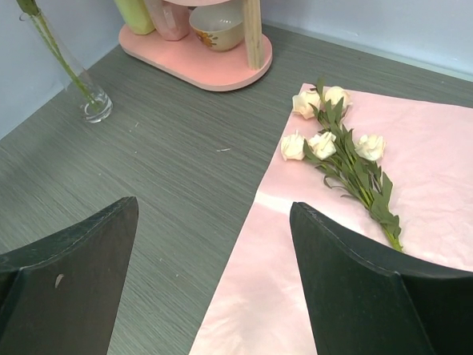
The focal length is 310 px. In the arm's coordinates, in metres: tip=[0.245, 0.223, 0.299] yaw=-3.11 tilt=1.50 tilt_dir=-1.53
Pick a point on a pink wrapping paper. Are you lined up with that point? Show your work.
Pink wrapping paper: pixel (257, 319)
Where the gripper would land if it went straight down: (260, 322)
Offset right in the image ≈ -0.003 m
Offset up in the image ≈ 0.003 m
Image right, in the arm's axes = (cos(yaw), sin(yaw)) = (cos(-3.11), sin(-3.11)) = (-1.000, -0.032)
Image up, in the arm's axes = (-sin(yaw), cos(yaw)) = (0.032, -1.000)
Move = offset right · image right + offset up · image up = -0.003 · (-1.000, -0.032) + 0.003 · (0.032, -1.000) = (0.003, -0.003) m
Goal = tip + move = (0.245, 0.223) + (0.003, -0.003) = (0.248, 0.220) m
Length of the move = √(0.003² + (-0.003)²) = 0.004 m
Lined up (within 0.02 m)? 0.004 < 0.02, so yes
